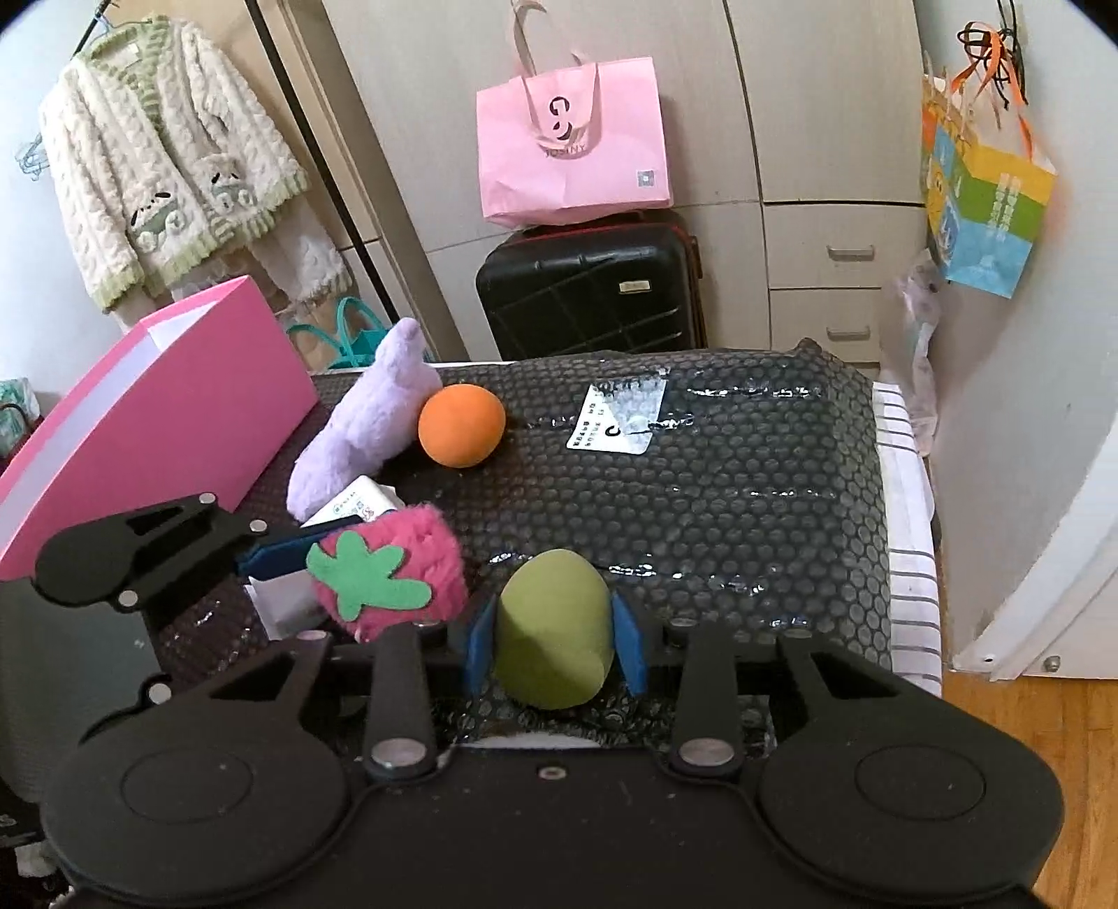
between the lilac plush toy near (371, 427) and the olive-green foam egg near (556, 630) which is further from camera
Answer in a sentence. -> Of the pair the lilac plush toy near (371, 427) and the olive-green foam egg near (556, 630), the one farther out is the lilac plush toy.
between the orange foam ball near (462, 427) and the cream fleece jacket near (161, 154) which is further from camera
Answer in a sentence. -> Of the pair the orange foam ball near (462, 427) and the cream fleece jacket near (161, 154), the one farther out is the cream fleece jacket.
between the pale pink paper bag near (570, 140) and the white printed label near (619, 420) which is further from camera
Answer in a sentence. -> Of the pair the pale pink paper bag near (570, 140) and the white printed label near (619, 420), the one farther out is the pale pink paper bag.
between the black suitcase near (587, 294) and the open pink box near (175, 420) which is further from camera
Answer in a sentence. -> Of the pair the black suitcase near (587, 294) and the open pink box near (175, 420), the one farther out is the black suitcase.
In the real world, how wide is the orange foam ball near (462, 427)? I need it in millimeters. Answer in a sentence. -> To grasp the orange foam ball near (462, 427), the gripper must open about 42 mm.
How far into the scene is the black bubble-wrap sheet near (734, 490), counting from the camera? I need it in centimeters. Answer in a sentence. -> Measured from the camera, the black bubble-wrap sheet near (734, 490) is 20.2 cm away.
